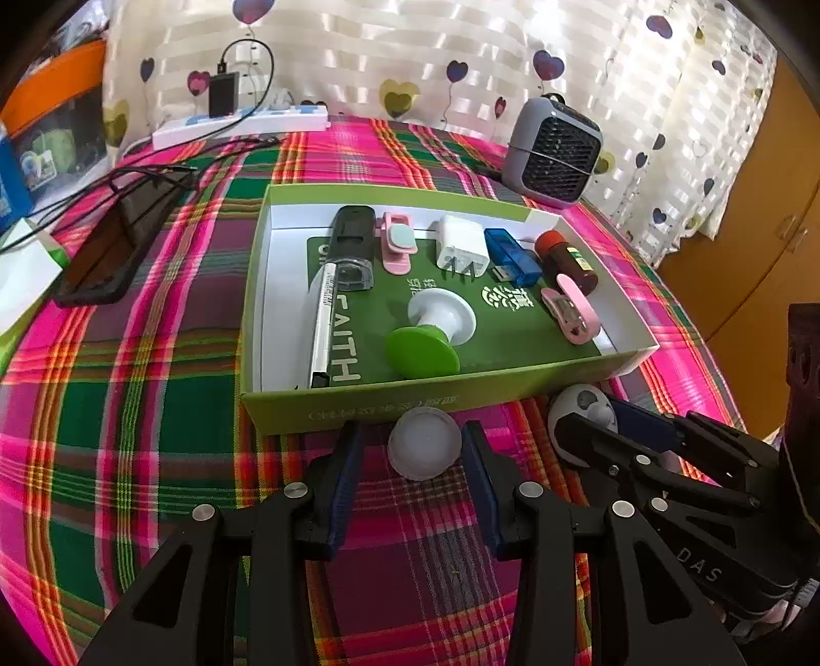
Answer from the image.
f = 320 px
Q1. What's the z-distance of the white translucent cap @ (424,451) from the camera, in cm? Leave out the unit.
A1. 11.4

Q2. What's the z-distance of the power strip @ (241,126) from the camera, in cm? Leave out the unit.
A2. 29.1

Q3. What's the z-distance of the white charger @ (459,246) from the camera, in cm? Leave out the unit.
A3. 18.7

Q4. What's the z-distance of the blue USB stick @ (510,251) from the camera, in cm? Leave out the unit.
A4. 20.9

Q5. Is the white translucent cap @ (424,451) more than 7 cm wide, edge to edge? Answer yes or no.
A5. no

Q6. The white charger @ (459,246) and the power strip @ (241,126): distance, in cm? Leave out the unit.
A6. 35.0

